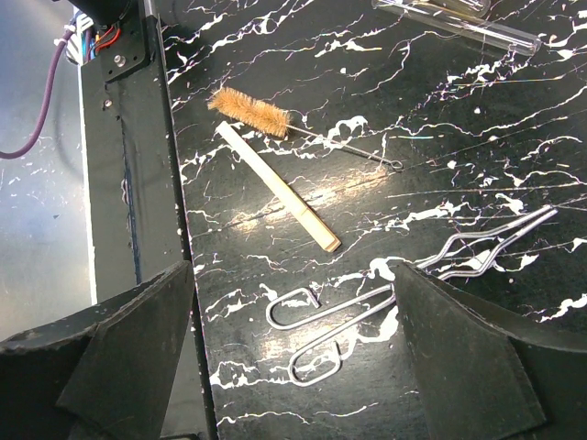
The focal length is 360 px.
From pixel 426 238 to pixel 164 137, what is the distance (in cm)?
29.8

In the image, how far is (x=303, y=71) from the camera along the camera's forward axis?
356 mm

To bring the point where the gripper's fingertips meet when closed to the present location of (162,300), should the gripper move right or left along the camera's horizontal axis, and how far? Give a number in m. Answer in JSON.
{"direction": "left", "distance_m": 0.041}

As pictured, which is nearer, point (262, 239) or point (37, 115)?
point (262, 239)

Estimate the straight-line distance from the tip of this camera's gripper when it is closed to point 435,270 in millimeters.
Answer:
171

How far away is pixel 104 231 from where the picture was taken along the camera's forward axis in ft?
1.342

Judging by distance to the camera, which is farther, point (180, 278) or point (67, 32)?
point (67, 32)

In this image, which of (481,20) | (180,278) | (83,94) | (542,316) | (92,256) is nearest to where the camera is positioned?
(180,278)

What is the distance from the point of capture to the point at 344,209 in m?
0.315

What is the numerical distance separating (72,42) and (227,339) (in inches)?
18.40

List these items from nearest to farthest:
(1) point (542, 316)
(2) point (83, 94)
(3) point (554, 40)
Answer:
(1) point (542, 316) → (3) point (554, 40) → (2) point (83, 94)

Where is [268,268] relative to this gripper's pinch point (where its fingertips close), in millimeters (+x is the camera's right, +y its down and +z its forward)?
(-25, 21, 182)

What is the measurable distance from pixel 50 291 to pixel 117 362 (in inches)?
16.69

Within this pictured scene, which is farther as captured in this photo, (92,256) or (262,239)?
(92,256)

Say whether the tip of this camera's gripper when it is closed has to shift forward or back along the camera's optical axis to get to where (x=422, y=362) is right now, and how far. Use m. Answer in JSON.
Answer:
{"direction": "back", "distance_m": 0.033}

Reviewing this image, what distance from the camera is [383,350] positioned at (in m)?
0.282

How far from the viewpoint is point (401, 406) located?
0.271 metres

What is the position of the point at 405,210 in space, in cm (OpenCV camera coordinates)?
(9.0, -1.1, 29.6)

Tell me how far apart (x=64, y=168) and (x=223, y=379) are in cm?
33.8

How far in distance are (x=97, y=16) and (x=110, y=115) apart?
12.4 cm

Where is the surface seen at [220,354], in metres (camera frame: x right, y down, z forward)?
(-0.071, 0.121, 0.333)

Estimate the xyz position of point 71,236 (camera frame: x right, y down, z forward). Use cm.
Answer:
(-27.2, 1.5, 42.8)

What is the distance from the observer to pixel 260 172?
13.44 inches

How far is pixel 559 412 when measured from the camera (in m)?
0.059

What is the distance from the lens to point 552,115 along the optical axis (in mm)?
269

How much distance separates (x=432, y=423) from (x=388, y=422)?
189mm

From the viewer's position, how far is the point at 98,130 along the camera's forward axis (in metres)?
0.442
